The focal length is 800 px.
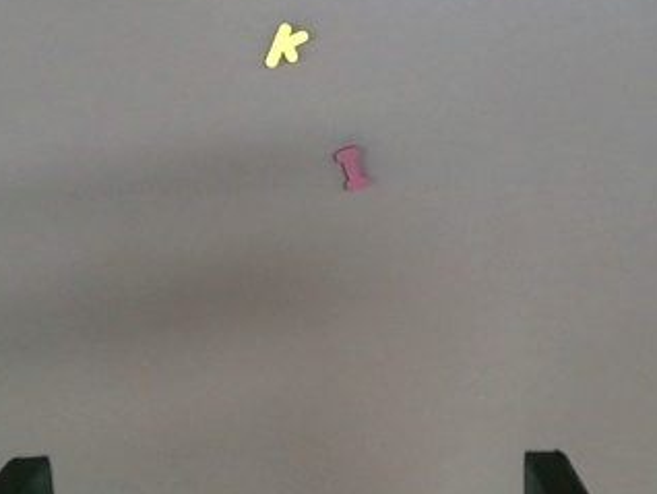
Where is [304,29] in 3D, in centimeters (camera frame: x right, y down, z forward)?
(-1.8, -16.4, 59.2)

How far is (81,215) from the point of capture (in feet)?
2.082

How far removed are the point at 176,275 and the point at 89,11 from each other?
8.48 inches

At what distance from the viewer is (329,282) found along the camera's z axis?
0.646 m

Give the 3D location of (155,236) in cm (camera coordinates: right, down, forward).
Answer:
(-13.6, -0.9, 63.8)

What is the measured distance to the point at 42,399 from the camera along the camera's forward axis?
26.76 inches

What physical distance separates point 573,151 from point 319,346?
25.5cm

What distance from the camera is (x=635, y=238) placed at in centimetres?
63.1

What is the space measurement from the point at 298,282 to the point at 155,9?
0.782 feet

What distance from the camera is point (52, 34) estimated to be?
59.5 cm

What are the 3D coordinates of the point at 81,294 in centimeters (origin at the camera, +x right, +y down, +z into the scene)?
(-19.8, 3.7, 65.3)

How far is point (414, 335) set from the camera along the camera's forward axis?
2.156 feet

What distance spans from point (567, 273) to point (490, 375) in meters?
0.104

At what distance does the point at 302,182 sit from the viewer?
62.4 cm

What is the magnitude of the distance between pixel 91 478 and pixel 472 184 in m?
0.404

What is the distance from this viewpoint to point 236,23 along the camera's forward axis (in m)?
0.591

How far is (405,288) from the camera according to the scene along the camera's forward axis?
646mm
